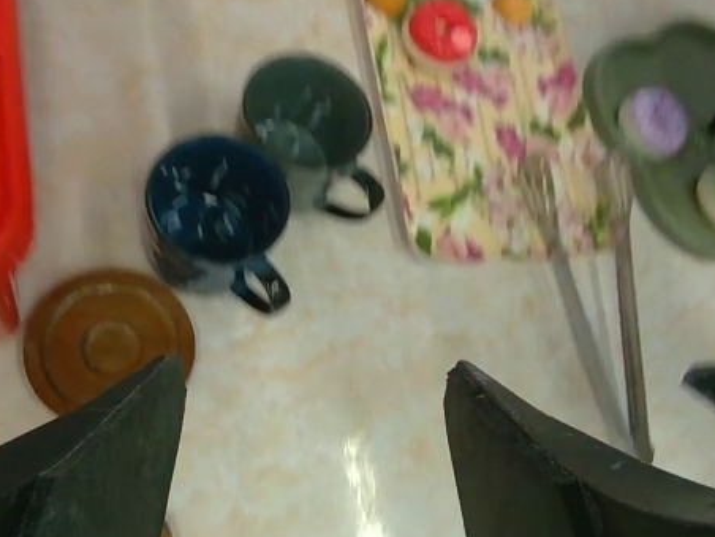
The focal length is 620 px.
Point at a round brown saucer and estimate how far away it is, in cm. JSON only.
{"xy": [103, 323], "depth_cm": 41.4}
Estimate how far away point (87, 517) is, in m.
0.090
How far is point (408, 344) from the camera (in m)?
0.482
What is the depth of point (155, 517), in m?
0.126
